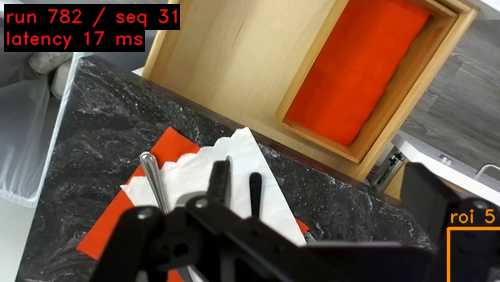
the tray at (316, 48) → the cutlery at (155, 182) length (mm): 301
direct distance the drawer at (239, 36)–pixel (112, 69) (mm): 210
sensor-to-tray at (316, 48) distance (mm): 473
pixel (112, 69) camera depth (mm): 401
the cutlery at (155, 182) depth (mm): 438
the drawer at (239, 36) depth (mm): 519
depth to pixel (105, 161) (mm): 436
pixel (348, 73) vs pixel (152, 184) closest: pixel (152, 184)
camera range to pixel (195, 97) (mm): 557
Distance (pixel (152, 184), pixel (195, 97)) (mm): 183
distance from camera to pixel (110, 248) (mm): 92
